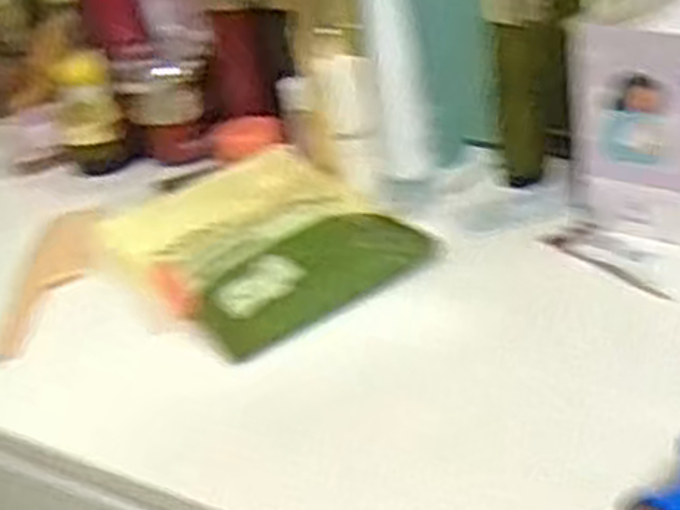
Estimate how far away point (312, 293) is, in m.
0.61
